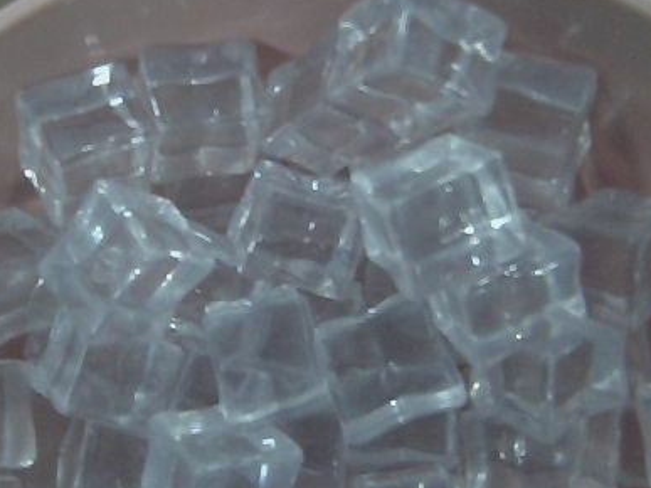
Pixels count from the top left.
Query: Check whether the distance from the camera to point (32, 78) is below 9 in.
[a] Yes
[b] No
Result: a
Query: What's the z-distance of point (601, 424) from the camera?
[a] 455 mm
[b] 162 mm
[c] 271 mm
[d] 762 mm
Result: b
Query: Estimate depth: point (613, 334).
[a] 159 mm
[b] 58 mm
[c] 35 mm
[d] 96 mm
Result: a
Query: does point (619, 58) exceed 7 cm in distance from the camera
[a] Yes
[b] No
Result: a
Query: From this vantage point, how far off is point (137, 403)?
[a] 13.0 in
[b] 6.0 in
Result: b
